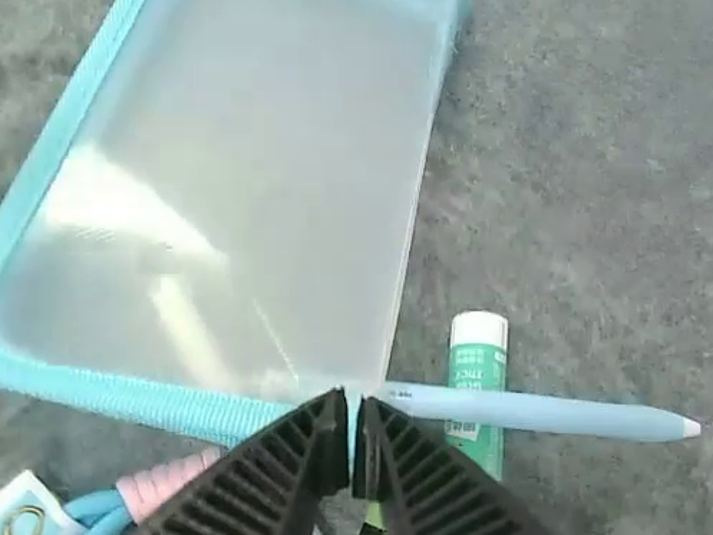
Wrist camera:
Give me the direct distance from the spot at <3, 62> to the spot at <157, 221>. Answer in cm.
Close to 8.4cm.

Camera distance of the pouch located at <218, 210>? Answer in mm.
It's roughly 234mm from the lens.

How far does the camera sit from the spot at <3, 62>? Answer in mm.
Close to 246mm.

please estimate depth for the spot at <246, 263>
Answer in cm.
Estimated at 22.7cm.

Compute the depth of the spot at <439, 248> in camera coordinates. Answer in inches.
That's 9.5in.

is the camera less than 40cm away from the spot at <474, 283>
yes

